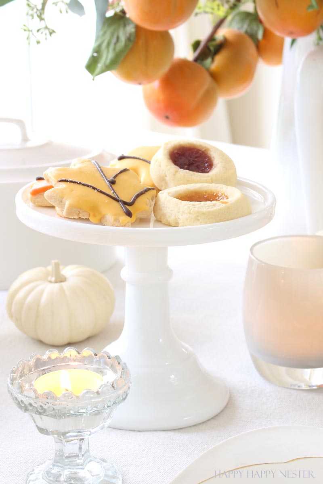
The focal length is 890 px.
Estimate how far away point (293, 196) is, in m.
0.845
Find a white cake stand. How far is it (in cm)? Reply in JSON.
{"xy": [149, 310], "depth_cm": 64.6}
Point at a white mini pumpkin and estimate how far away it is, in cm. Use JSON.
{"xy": [61, 303], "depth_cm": 72.2}
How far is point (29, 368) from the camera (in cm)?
56.9
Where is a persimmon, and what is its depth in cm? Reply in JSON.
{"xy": [182, 94], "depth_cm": 74.9}
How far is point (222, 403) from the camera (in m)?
0.642
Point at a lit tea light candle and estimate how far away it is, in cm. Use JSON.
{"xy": [68, 381], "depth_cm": 56.3}
